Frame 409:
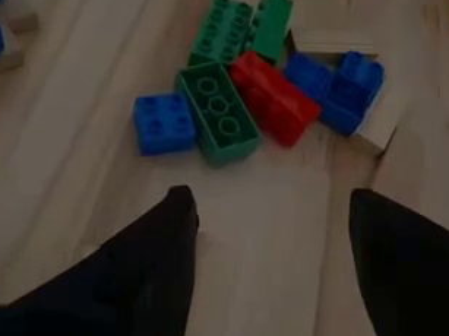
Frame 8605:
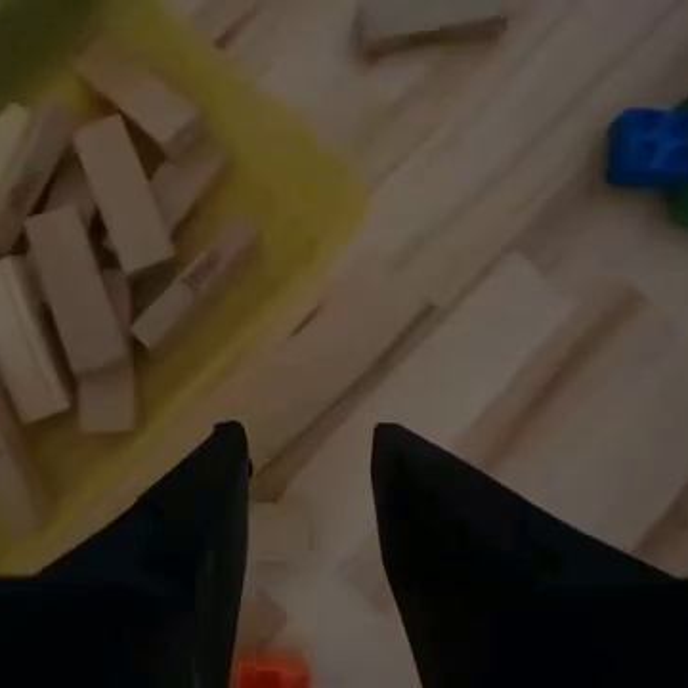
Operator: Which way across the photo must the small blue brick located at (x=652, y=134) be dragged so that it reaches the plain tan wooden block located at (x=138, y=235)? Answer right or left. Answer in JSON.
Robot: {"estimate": "left"}
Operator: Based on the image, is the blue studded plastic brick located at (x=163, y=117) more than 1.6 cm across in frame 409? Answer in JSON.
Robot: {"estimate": true}
